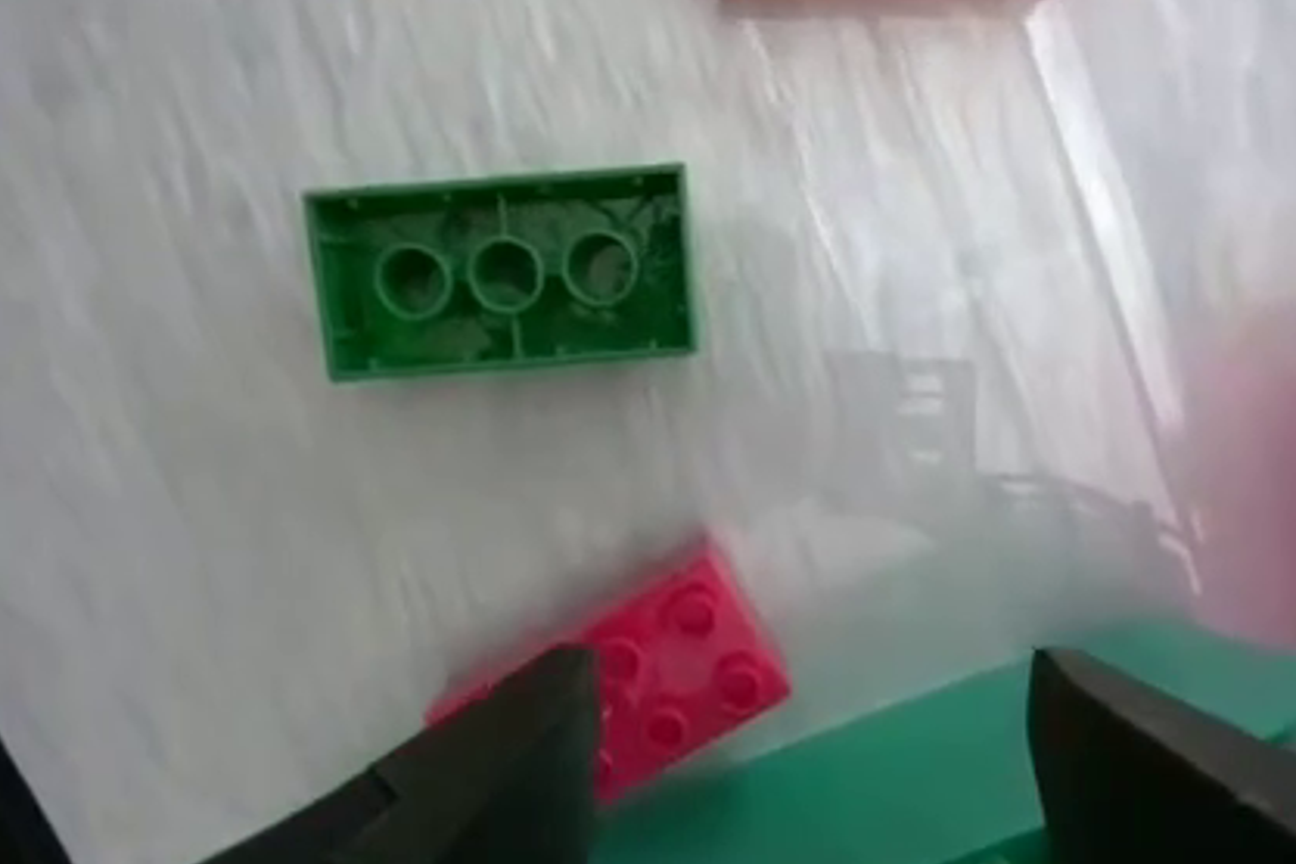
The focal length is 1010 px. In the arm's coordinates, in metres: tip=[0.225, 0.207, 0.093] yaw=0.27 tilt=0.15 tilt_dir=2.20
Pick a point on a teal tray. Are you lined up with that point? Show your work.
Teal tray: at (812, 856)
Going straight down, the gripper lands at: (812, 497)
Error right in the image ~ 0.000 m
Error up in the image ~ -0.049 m
Image right, in the arm's axes = (cos(yaw), sin(yaw)) = (cos(0.27), sin(0.27)) = (0.964, 0.267)
Image up, in the arm's axes = (-sin(yaw), cos(yaw)) = (-0.267, 0.964)
Move = error right * image right + error up * image up = 0.000 * (0.964, 0.267) + (-0.049) * (-0.267, 0.964) = (0.013, -0.047) m
New position = tip + move = (0.225, 0.207) + (0.013, -0.047) = (0.238, 0.160) m
Distance to move = sqrt(0.013**2 + (-0.047)**2) = 0.049 m
Lined up (within 0.02 m)? 0.049 >= 0.02, so no
